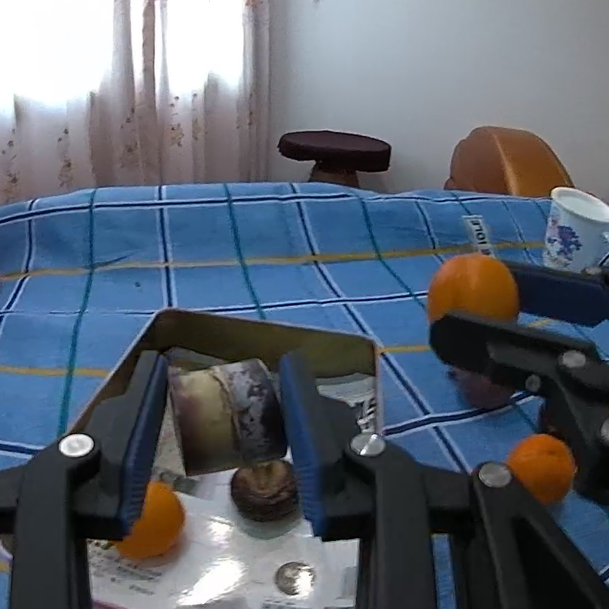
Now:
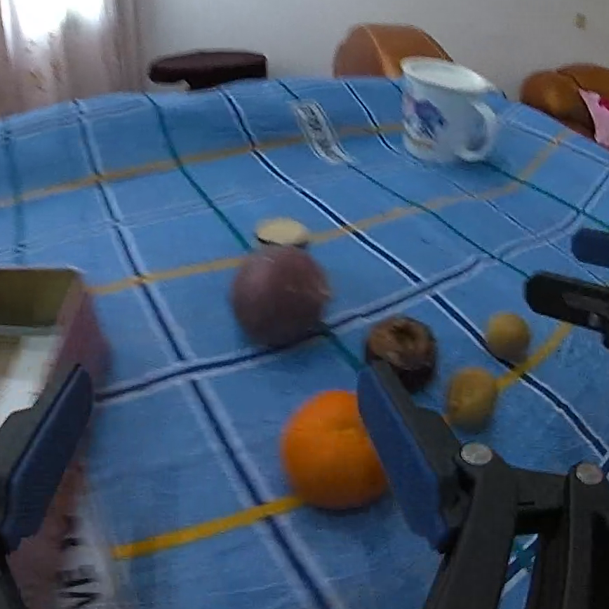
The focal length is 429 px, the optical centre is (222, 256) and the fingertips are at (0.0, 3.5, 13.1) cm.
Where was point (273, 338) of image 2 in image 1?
[484, 404]
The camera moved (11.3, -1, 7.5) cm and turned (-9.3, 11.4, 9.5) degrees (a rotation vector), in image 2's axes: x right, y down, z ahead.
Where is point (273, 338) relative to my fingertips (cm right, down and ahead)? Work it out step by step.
Same point in image 1: (484, 404)
Lens distortion: too large to triangulate
Depth: about 20.4 cm
Right of the camera = (x - centre x) * depth / focal length = (273 - 222) * 20.4 / 429 = 2.4 cm
Down from the camera = (y - centre y) * depth / focal length = (338 - 256) * 20.4 / 429 = 3.9 cm
Offset = (right, down, depth) - fingertips = (2.4, 3.9, 20.4) - (0.0, 3.5, 13.1) = (2.4, 0.4, 7.3) cm
Would the fingertips close on that exact spot? no
